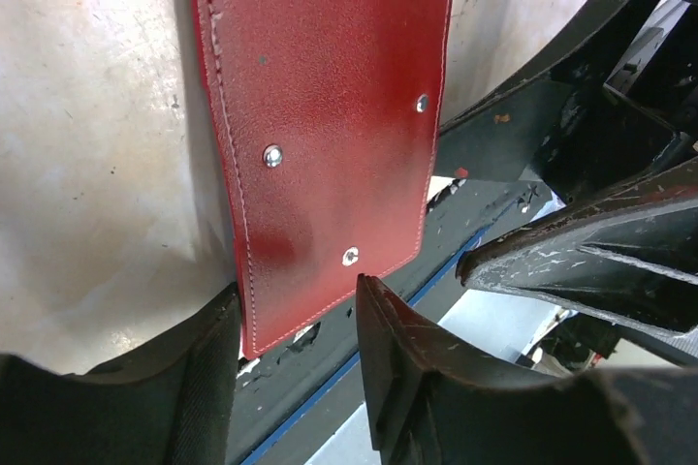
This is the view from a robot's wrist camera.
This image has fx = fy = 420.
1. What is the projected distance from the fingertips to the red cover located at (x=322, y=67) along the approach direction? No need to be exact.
Around 4 cm to go.
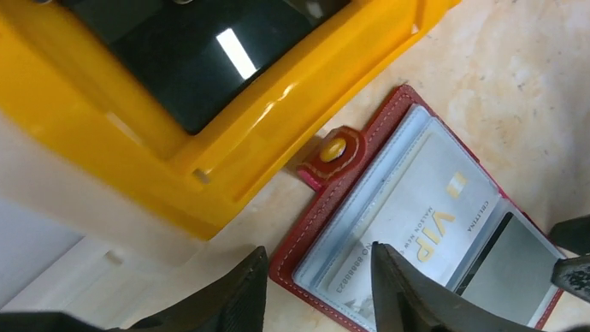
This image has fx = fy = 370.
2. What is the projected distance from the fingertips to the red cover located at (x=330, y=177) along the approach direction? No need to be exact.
Around 2 cm to go.
